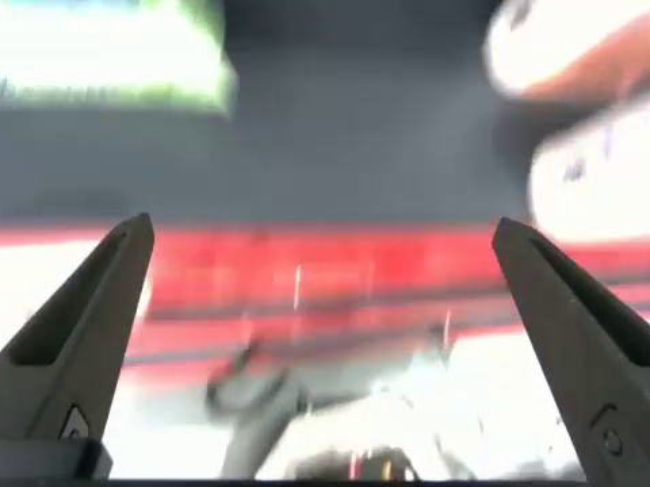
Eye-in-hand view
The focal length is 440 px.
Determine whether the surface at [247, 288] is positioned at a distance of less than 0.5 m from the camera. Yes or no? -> yes
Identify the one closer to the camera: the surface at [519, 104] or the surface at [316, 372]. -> the surface at [316, 372]
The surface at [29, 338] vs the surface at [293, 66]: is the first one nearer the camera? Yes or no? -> yes
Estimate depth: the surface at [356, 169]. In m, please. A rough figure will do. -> about 0.33 m
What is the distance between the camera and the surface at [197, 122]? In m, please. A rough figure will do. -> about 0.30 m
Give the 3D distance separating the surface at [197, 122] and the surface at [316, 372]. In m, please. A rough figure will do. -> about 0.20 m
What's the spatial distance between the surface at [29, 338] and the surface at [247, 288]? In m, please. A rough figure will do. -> about 0.23 m
